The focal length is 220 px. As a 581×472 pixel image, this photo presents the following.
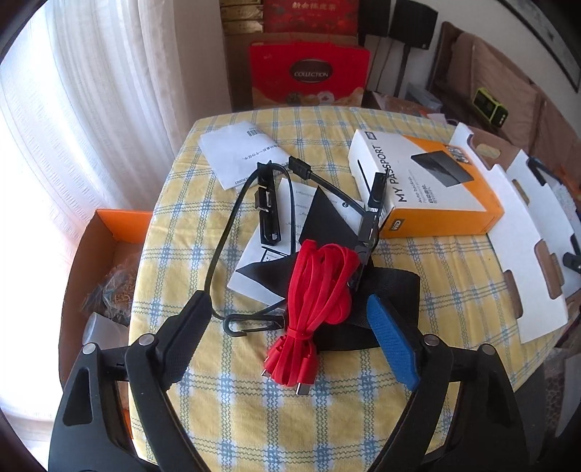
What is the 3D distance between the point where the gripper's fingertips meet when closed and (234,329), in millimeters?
45

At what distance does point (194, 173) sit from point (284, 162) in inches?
3.75

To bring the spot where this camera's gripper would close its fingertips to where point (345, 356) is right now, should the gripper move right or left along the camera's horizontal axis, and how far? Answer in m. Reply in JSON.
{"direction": "right", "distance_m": 0.036}

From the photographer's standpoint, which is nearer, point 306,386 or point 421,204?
point 306,386

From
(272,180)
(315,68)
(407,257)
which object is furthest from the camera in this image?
(315,68)

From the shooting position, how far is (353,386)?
113mm

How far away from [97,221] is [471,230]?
1.581 feet

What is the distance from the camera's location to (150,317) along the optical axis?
0.136m

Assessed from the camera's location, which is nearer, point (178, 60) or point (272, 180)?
point (272, 180)

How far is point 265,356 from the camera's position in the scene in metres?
0.125

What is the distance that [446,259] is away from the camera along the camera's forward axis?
0.528 feet

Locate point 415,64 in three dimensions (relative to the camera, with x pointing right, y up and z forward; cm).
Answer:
(62.5, 83.8, 73.9)

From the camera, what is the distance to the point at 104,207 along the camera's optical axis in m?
0.270

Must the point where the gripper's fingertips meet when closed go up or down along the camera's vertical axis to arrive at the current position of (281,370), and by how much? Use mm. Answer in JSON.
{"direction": "down", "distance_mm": 38}

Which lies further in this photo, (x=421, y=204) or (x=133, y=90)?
(x=133, y=90)

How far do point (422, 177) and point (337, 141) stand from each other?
0.121 m

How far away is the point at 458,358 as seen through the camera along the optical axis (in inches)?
2.21

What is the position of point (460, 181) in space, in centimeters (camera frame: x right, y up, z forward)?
(15.9, 4.9, 15.9)

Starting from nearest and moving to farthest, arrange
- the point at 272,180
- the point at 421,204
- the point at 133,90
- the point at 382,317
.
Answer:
the point at 382,317 → the point at 421,204 → the point at 272,180 → the point at 133,90

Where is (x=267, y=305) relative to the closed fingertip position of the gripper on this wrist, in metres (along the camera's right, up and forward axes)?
(-0.014, -0.013, 0.014)

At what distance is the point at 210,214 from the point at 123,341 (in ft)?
0.763

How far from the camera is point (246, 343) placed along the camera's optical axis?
0.130m

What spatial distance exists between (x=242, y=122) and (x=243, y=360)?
262 millimetres

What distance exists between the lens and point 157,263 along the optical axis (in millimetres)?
161

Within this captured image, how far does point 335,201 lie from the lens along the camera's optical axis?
7.33 inches

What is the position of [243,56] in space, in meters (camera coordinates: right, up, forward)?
(-0.133, 0.523, 0.499)

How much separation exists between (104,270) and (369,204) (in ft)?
1.264
